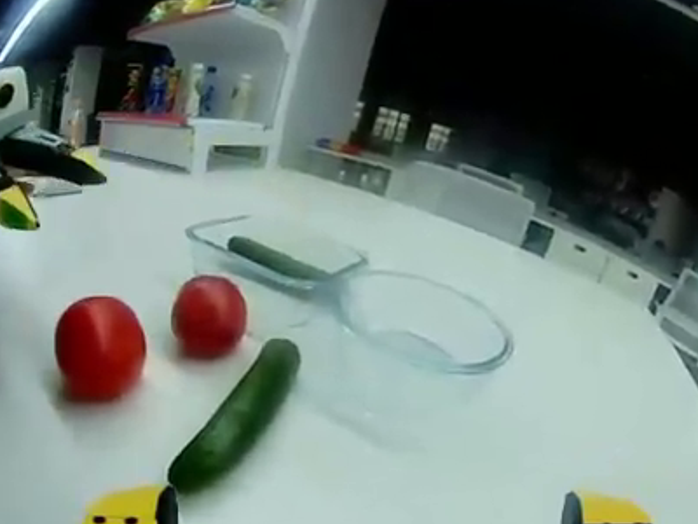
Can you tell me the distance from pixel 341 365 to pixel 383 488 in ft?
0.44

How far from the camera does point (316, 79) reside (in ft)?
9.88

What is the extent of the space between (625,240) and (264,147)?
353.1 cm

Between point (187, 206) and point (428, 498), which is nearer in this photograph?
point (428, 498)

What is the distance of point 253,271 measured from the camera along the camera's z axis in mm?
347

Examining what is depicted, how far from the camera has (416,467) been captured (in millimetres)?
229

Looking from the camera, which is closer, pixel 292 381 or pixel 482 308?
pixel 292 381

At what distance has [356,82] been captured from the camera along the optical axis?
3.56 metres

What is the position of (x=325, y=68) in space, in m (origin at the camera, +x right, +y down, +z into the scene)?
(-0.228, -1.791, 3.050)

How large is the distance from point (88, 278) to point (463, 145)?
377.7 cm

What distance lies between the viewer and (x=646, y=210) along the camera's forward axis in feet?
9.25

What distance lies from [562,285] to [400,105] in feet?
11.31

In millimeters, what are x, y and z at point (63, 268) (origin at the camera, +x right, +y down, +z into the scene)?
(-377, -9, 378)

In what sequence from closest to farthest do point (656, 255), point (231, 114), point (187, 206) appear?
point (187, 206), point (231, 114), point (656, 255)

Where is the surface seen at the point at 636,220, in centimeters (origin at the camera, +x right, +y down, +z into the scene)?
(288.8, -54.9, 289.3)

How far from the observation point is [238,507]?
0.17 m

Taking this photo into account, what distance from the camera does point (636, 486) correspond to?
22.0cm

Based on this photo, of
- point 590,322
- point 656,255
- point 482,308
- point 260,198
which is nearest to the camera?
point 482,308

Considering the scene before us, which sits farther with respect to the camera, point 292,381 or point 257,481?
point 292,381

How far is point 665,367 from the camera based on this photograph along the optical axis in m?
0.50

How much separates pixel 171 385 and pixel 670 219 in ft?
13.94

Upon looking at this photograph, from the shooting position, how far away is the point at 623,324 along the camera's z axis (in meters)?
0.66

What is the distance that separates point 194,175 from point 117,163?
35.9cm
